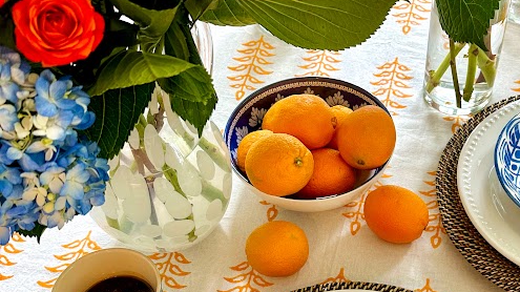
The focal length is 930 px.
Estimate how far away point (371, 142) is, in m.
0.99
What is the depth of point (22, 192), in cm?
69.6
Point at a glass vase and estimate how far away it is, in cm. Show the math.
Pixel: (167, 178)
Edge pixels: (144, 249), (205, 26)
Apparent size = sqrt((205 - 144)^2 + (249 - 26)^2) = 231 px
Physical size ≈ 23.9 cm
Distance from the camera = focal length * physical size / apparent size = 930 * 23.9 / 231 = 96.2 cm
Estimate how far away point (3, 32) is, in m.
0.67
